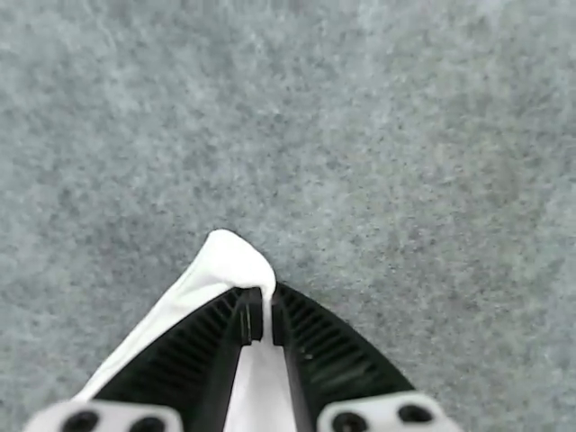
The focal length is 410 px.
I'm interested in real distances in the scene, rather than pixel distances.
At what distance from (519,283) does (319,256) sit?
60 millimetres

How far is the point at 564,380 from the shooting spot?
0.137 metres

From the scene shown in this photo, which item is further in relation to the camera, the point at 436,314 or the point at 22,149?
the point at 436,314

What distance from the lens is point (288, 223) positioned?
0.366 feet

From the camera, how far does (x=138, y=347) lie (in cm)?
12.2

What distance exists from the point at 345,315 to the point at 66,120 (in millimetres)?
92

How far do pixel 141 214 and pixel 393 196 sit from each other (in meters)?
0.067

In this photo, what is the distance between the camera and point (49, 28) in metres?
0.092

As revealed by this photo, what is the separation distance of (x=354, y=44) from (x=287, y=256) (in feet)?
0.187

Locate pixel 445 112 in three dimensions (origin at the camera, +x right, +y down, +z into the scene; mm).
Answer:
(41, -25, 102)

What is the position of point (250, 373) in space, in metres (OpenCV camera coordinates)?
(-0.008, 0.048, 0.123)

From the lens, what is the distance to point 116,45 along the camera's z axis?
0.094 m

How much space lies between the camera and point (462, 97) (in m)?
0.101

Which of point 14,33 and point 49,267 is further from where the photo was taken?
point 49,267

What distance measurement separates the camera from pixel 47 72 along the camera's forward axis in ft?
0.314

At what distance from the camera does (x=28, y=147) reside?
0.102 m

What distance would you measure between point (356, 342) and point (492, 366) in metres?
0.067

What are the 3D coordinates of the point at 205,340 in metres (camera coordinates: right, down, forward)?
(-0.017, 0.030, 0.097)

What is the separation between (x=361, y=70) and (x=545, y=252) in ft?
0.246

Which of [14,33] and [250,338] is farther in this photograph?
[250,338]

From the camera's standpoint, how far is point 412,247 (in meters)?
0.115
